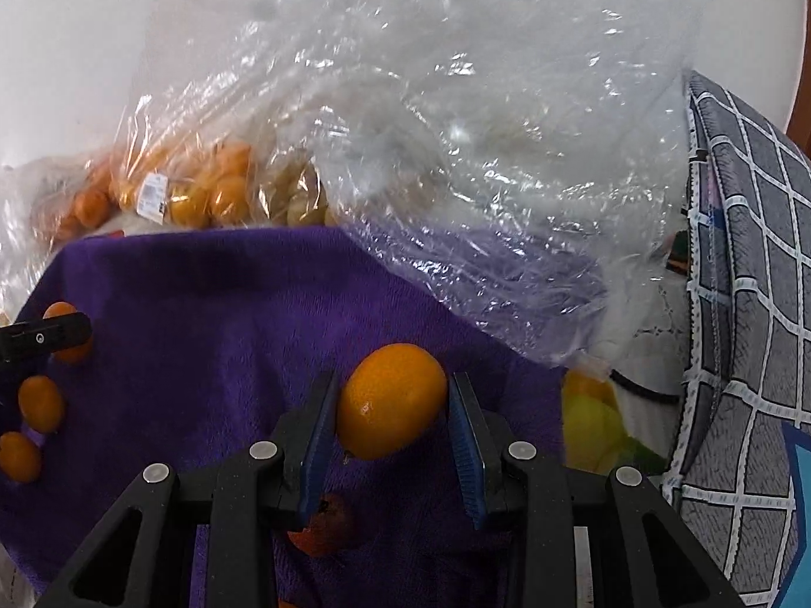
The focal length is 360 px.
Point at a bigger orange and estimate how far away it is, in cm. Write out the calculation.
Location: (396, 392)
Edge pixels: (347, 451), (429, 353)
Span in pixels = sqrt((429 - 347)^2 + (451 - 353)^2) = 128 px
True span: about 4.1 cm
Depth = focal length * true span / span in pixels = 360 * 4.1 / 128 = 11.5 cm
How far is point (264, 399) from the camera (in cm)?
14.2
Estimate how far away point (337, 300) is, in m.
0.168
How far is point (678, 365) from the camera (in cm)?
13.2
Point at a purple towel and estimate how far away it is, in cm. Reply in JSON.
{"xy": [216, 331], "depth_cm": 17.1}
